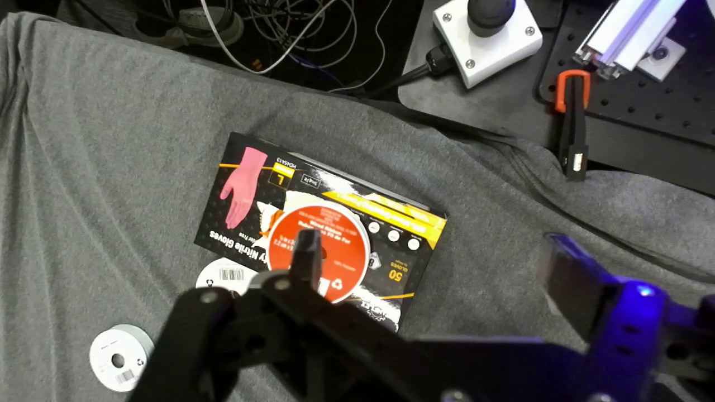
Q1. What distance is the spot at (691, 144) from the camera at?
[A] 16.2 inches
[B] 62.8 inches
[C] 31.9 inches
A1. [A] 16.2 inches

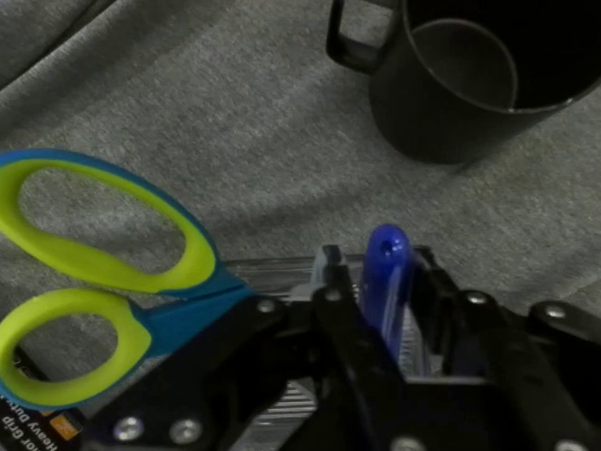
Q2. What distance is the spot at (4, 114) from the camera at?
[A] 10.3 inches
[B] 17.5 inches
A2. [A] 10.3 inches

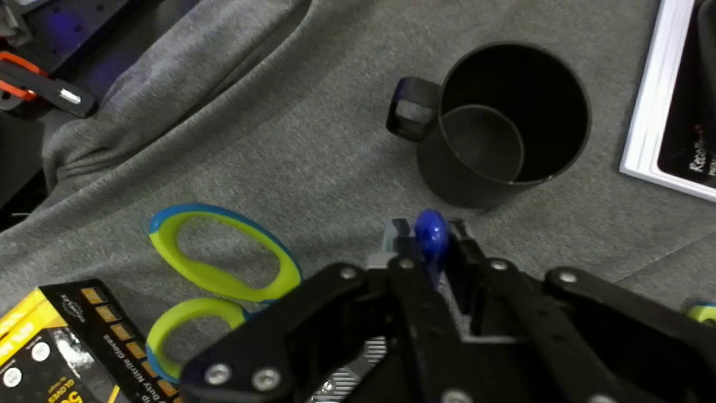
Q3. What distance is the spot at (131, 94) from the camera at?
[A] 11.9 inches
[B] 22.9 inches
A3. [A] 11.9 inches

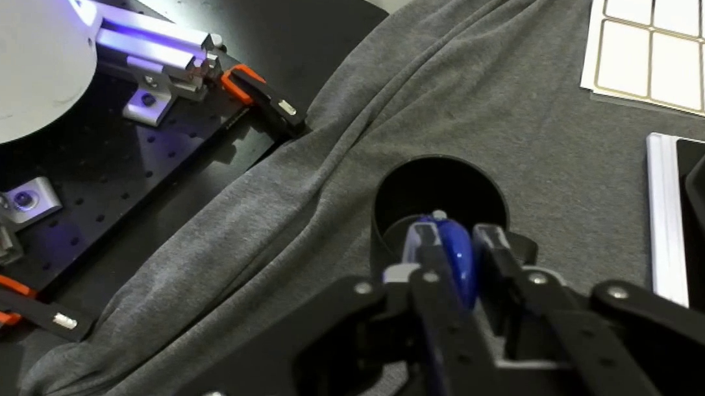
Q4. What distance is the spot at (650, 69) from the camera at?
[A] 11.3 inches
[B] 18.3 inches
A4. [B] 18.3 inches

